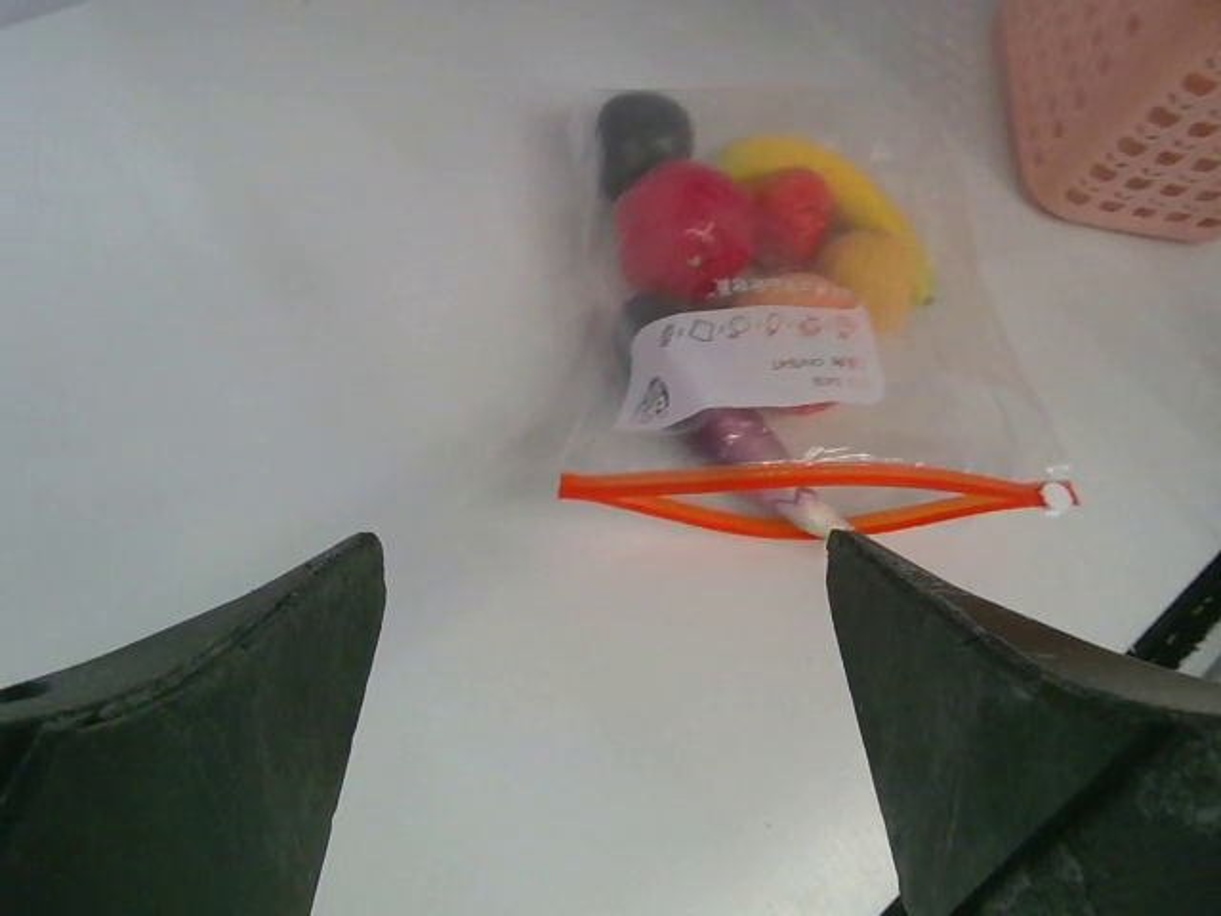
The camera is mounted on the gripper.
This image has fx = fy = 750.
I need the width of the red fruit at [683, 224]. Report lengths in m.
0.071 metres
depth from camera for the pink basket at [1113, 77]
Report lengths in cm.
40.8 centimetres
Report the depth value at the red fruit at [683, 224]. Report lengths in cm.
37.6 centimetres
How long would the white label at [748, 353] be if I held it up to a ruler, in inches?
4.5 inches
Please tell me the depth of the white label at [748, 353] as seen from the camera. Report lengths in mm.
338 millimetres
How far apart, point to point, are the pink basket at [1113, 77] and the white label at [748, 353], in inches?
11.0 inches
